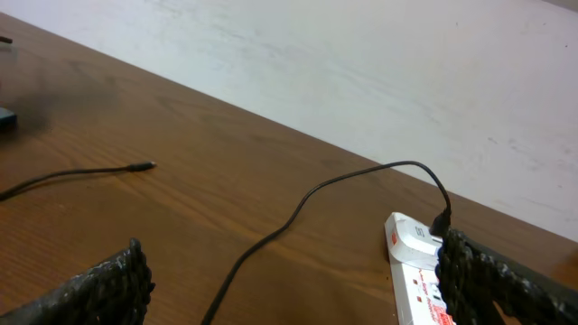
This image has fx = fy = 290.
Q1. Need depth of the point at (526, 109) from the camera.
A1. 52.1 cm

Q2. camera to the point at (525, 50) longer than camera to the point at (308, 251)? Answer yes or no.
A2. Yes

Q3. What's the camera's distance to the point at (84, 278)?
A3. 7.0 cm

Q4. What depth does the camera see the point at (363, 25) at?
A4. 51.8 cm

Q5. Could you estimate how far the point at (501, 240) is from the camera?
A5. 50.0 cm

